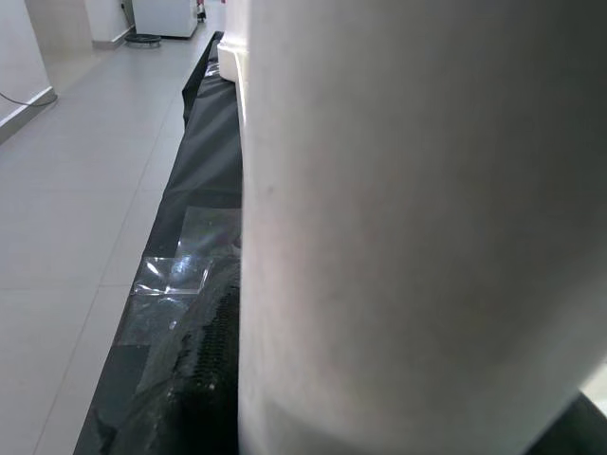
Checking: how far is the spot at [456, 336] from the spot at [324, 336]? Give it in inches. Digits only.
0.8
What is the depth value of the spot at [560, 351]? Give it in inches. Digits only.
2.4
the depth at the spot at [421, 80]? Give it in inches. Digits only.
2.2
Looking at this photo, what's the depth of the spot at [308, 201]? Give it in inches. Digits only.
2.6
